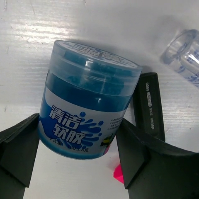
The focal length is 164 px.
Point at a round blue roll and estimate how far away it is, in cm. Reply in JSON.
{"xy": [86, 108], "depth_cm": 10.2}
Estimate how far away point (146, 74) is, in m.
0.14
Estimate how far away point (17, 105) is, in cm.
16.8
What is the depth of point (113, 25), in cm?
13.7
